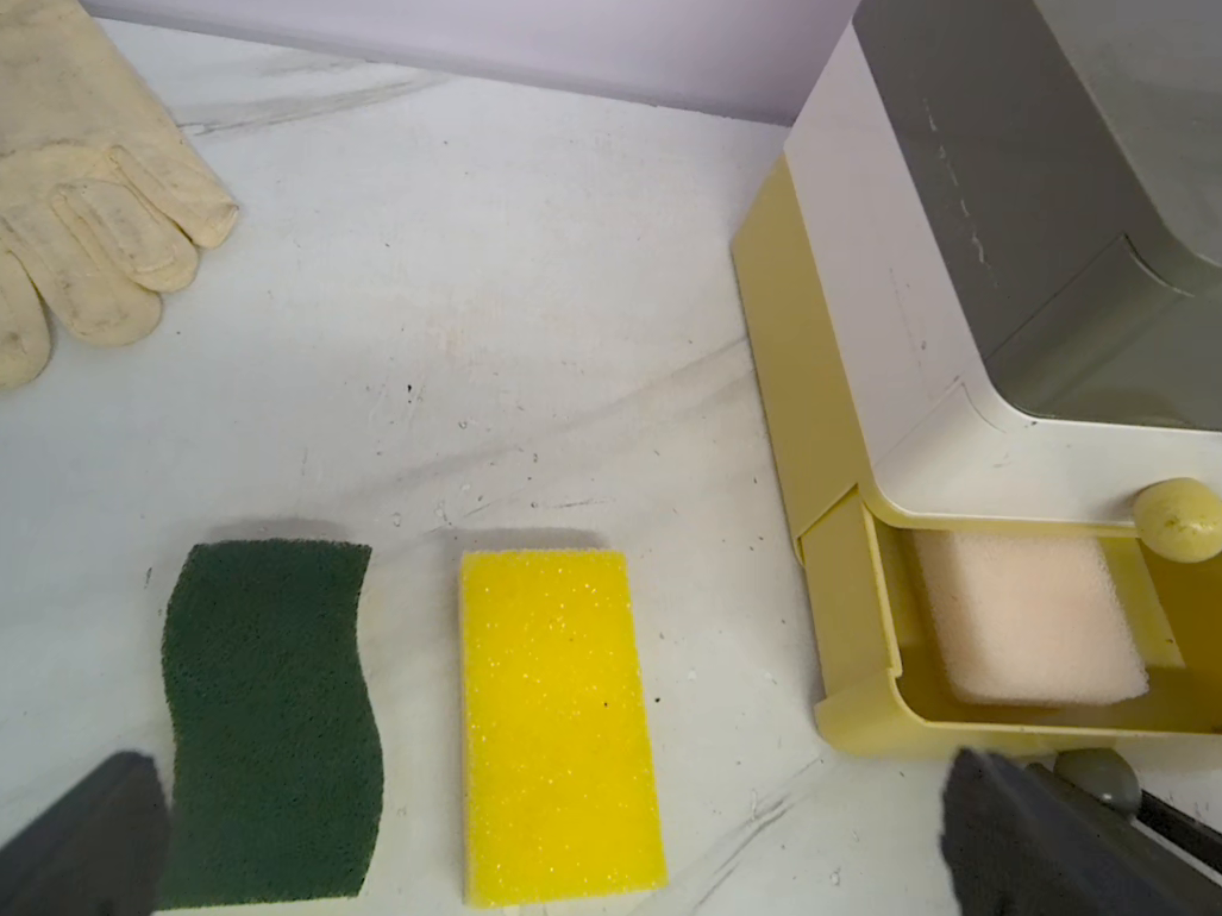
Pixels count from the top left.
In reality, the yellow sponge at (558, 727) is 7.0 cm wide.
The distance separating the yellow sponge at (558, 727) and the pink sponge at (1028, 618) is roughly 18.5 cm.
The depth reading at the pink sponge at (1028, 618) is 31.1 cm.
